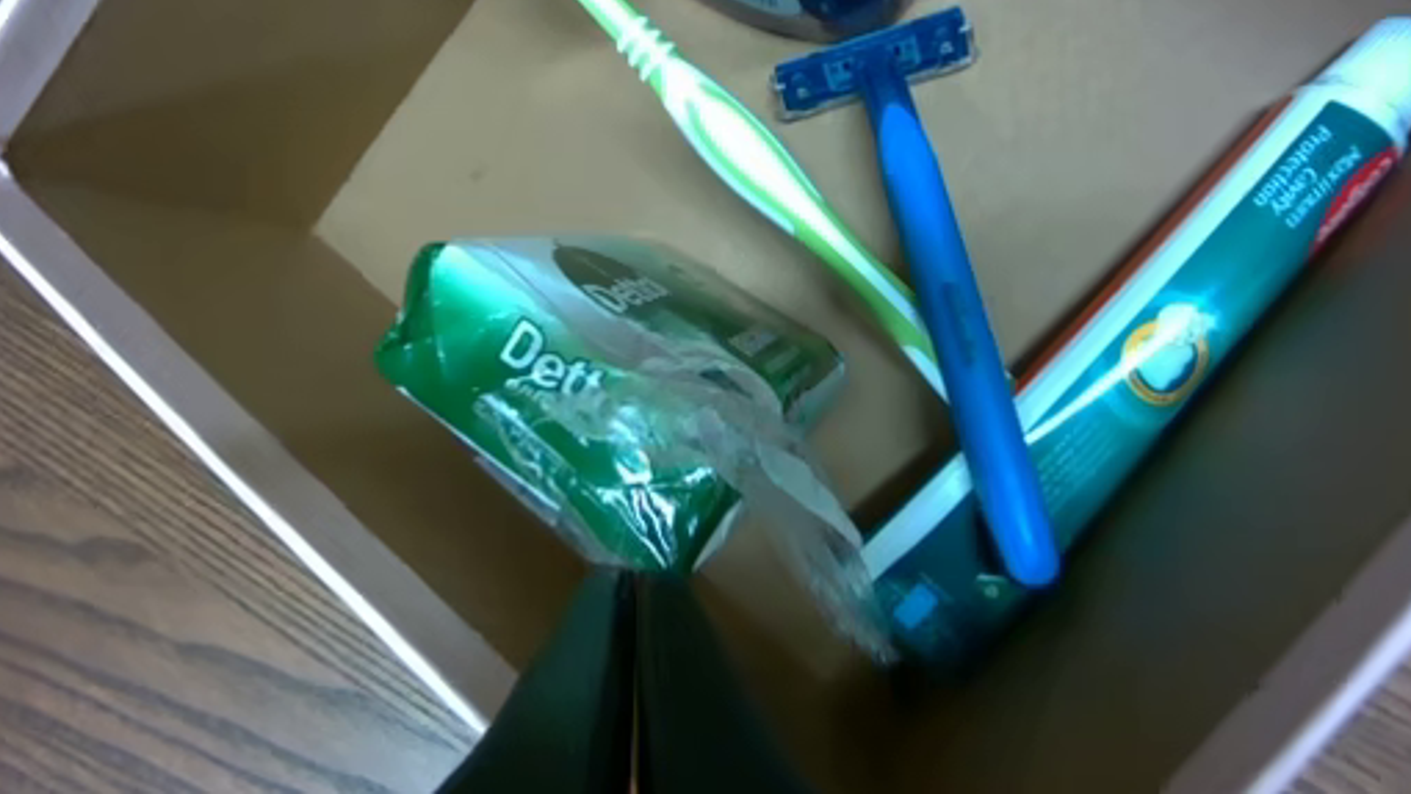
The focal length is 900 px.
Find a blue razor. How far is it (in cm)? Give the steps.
Position in the image: (864, 70)
Edge pixels: (866, 35), (1014, 579)
Span in the image = √((1014 - 866)² + (579 - 35)²) = 564 px
Physical span ≈ 11.4 cm
Depth = focal length · physical span / span in the image = 900 · 11.4 / 564 = 18.2 cm
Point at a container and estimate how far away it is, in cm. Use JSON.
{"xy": [250, 103], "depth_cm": 18.7}
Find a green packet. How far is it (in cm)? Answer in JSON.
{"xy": [527, 377], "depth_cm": 11.6}
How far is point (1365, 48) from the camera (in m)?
0.165
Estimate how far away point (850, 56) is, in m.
0.195
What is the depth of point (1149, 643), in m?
0.119
